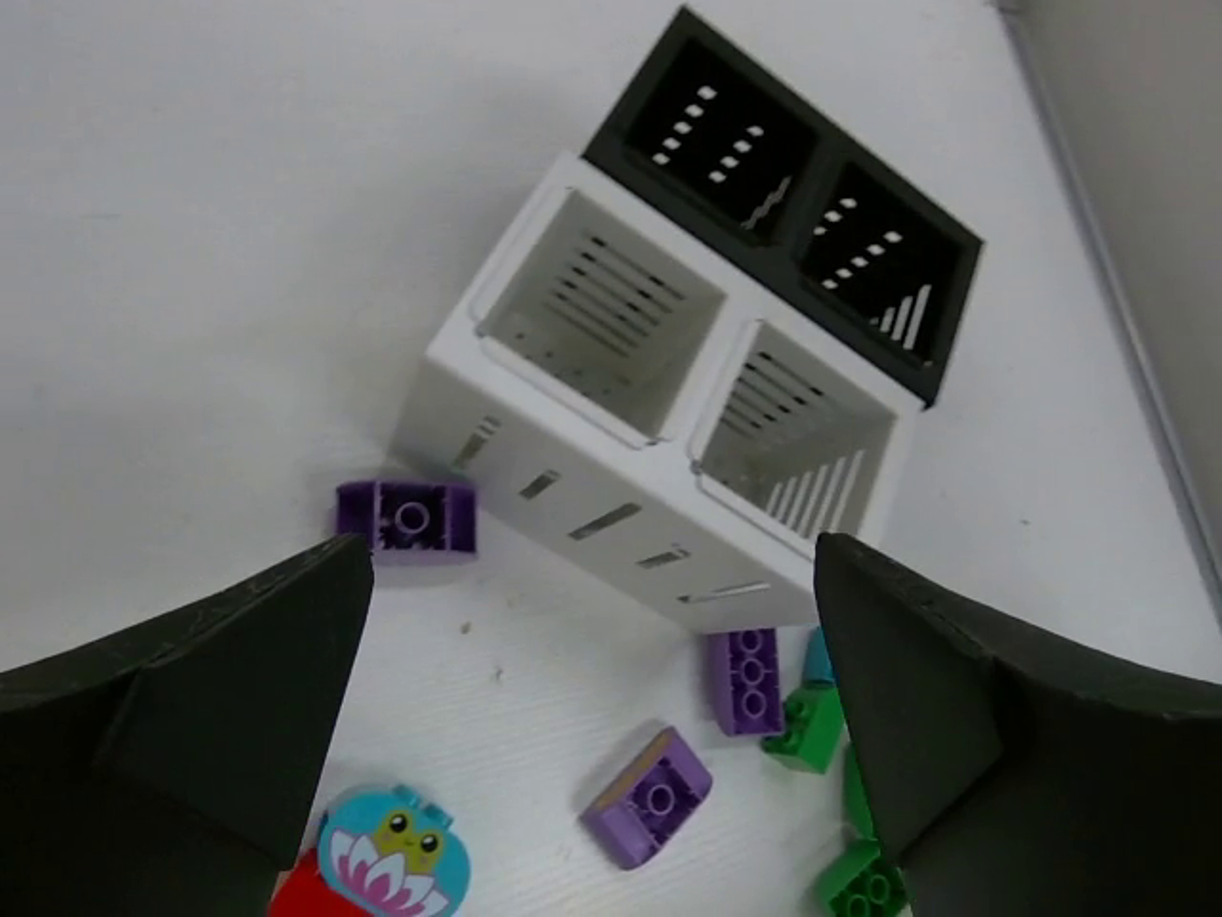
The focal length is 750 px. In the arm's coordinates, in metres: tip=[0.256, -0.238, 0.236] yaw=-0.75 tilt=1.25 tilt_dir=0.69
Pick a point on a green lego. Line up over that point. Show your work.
Green lego: at (808, 744)
Spot straight below the gripper: (420, 651)
Error right in the picture ≈ 0.190 m
Error up in the picture ≈ -0.042 m
Picture right, in the arm's axes = (cos(yaw), sin(yaw)) = (cos(-0.75), sin(-0.75)) = (0.732, -0.682)
Picture up, in the arm's axes = (-sin(yaw), cos(yaw)) = (0.682, 0.732)
Move = error right · picture right + error up · picture up = 0.190 · (0.732, -0.682) + (-0.042) · (0.682, 0.732) = (0.110, -0.160) m
Target = tip + move = (0.256, -0.238) + (0.110, -0.160) = (0.366, -0.398) m
Length of the move = √(0.110² + (-0.160)²) = 0.194 m
Lined up before moving (within 0.02 m)? 0.194 ≥ 0.02, so no
